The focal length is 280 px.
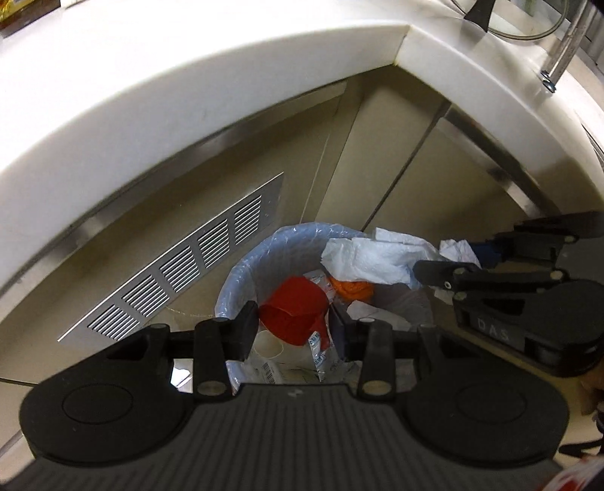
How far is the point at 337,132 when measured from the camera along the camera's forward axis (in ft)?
0.849

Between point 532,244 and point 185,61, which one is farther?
point 532,244

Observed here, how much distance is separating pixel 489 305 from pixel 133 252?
204mm

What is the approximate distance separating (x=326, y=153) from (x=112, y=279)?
0.226 meters

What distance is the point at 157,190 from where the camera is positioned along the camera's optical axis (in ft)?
0.464

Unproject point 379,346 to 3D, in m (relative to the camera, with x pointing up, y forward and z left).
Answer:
(-0.033, 0.081, -0.026)

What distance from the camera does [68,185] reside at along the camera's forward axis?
6.9 centimetres

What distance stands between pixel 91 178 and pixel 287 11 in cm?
13.2

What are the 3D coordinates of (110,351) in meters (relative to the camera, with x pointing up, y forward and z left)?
(-0.035, 0.070, 0.059)

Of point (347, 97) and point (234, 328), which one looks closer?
point (234, 328)

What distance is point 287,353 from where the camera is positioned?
290 millimetres

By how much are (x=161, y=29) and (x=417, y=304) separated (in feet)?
1.158

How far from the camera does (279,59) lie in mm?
102

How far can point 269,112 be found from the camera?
0.163 metres

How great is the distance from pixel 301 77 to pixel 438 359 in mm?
131

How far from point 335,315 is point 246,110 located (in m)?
0.101

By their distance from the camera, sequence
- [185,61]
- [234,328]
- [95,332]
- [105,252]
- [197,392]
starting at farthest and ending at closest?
[95,332] > [105,252] > [234,328] > [185,61] > [197,392]

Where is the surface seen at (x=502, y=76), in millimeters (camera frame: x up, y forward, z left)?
(122, 139, -155)

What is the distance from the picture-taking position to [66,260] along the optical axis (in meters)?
0.113

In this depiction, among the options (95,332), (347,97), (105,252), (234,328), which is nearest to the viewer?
(234,328)

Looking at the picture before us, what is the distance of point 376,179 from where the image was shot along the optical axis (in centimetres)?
29.9

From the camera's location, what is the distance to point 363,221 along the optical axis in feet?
1.174
